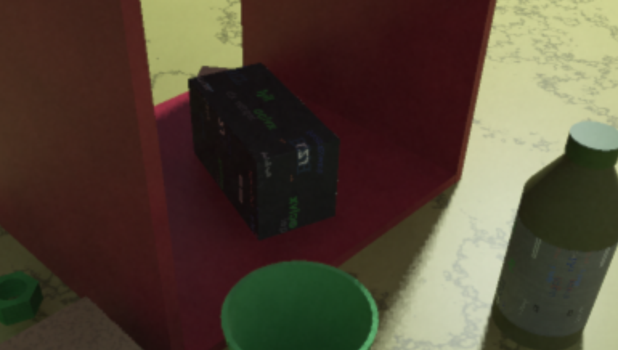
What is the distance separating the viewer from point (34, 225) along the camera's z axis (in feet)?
1.67

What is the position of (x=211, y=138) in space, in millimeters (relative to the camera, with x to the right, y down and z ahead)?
(-78, -28, 583)

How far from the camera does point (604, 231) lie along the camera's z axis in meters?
0.42

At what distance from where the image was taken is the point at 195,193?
0.59 metres

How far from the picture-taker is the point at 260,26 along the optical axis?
2.375 feet

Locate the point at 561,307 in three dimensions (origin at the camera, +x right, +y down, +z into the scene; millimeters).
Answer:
(158, 83, 453)

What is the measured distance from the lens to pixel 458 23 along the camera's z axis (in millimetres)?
561

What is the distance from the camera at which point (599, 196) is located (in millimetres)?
416

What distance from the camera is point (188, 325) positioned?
1.561 feet

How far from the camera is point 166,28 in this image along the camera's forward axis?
0.86 metres

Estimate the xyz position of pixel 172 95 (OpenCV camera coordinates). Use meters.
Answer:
(-0.136, -0.079, 0.738)

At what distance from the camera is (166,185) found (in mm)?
600
